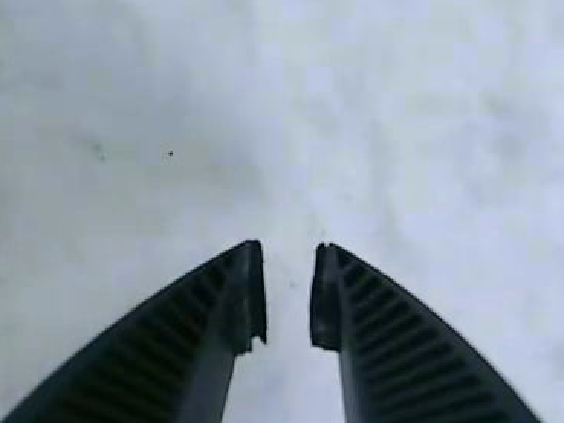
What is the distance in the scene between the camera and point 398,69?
0.454 ft

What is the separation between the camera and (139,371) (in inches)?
3.81

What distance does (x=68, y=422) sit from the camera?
0.088 m

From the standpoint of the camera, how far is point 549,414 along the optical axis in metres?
0.161

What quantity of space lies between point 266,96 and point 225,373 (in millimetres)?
57

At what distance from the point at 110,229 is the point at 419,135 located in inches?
2.76

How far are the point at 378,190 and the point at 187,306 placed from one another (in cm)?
5.4

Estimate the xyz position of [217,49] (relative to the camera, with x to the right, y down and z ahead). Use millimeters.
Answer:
(-13, -33, 140)

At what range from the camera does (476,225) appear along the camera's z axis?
148 mm

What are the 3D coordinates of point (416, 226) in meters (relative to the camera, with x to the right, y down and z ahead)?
(0.029, 0.003, 0.149)

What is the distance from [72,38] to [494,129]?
8.9 cm

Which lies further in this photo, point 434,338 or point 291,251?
point 291,251

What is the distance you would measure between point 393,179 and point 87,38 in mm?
70

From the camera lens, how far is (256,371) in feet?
0.532

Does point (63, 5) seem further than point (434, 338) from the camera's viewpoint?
Yes

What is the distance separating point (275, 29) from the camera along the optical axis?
0.452ft

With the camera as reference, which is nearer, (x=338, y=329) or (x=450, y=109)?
(x=338, y=329)

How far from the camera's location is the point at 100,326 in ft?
0.528

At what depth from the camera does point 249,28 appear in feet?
0.452

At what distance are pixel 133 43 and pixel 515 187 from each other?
85 mm

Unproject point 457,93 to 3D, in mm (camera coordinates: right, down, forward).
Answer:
(36, -24, 139)
